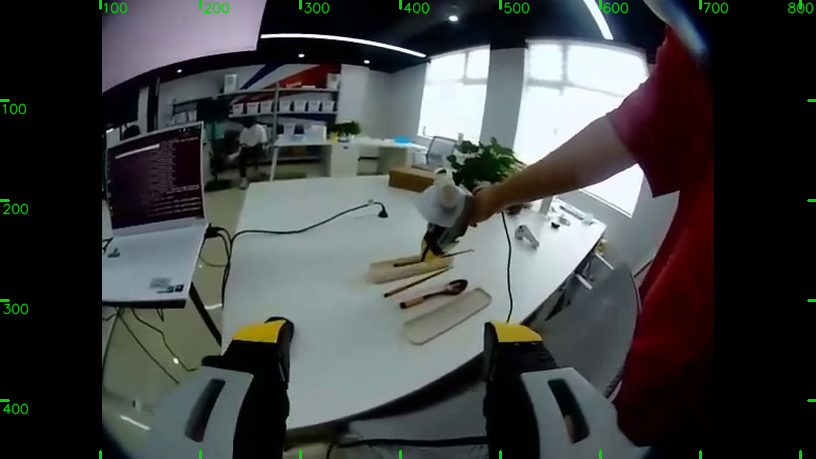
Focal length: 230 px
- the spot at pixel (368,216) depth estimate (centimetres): 82
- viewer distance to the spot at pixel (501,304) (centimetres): 49
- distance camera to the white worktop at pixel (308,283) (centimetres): 47
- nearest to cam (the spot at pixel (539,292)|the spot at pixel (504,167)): spot at pixel (539,292)
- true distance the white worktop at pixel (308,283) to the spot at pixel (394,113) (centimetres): 555
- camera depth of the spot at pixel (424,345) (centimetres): 37
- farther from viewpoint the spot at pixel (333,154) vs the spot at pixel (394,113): spot at pixel (394,113)
